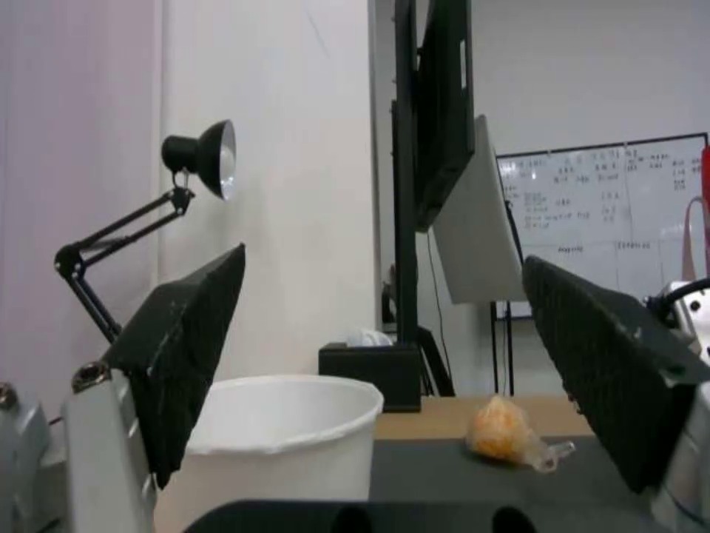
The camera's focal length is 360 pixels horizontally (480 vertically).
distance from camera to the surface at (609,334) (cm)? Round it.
Around 9 centimeters.

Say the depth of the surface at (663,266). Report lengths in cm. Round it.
Around 265 centimeters.

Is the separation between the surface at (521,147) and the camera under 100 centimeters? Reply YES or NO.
NO.

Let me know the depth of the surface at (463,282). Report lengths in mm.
Around 1987 millimeters.

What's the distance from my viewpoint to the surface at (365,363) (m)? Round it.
Around 0.70 meters.

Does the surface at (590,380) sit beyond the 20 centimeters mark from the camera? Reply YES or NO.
NO.

